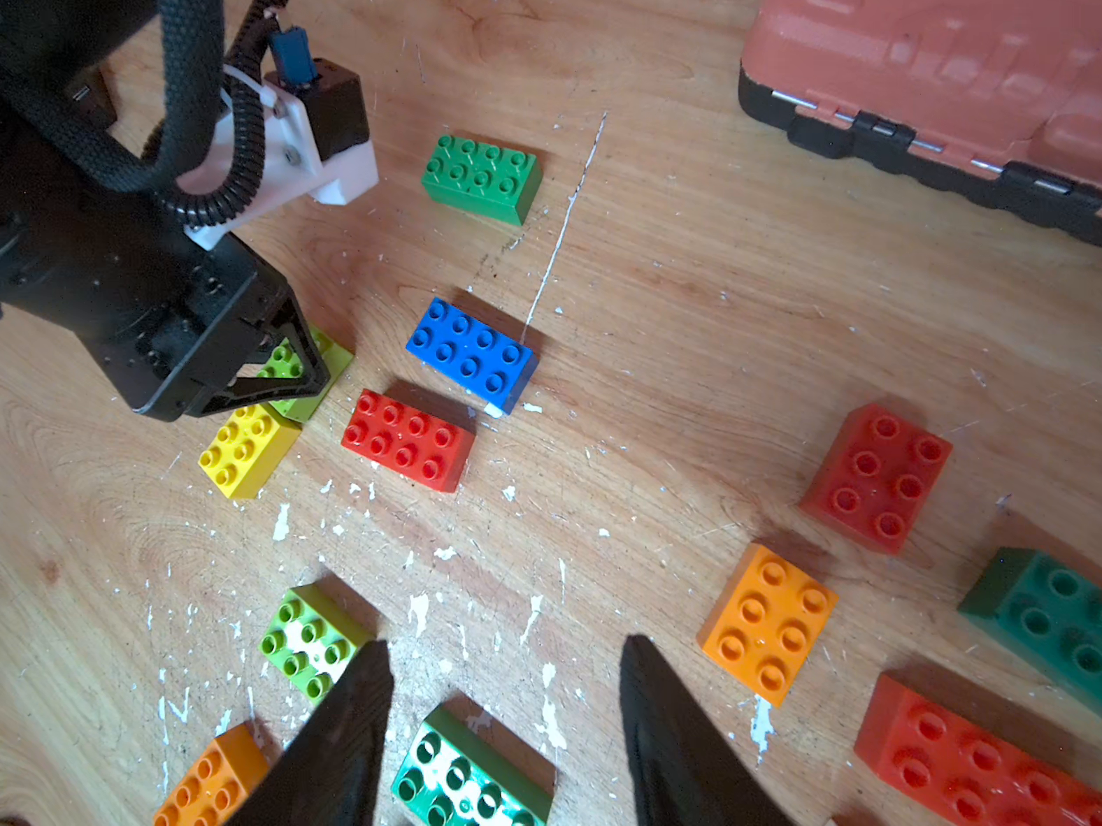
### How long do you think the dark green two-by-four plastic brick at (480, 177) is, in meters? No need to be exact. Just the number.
0.07

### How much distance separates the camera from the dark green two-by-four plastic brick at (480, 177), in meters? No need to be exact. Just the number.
0.27

